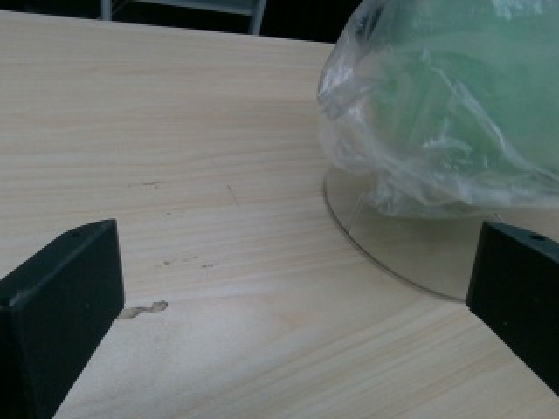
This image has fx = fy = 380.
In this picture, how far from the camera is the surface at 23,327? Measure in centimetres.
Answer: Estimated at 5.6 centimetres.
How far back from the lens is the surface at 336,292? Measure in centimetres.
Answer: Depth: 19.5 centimetres.
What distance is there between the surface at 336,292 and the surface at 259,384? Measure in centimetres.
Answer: About 6.5 centimetres.
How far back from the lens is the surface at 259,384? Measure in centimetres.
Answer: 14.9 centimetres or so.
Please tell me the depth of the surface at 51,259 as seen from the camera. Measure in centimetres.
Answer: Maybe 6.8 centimetres.
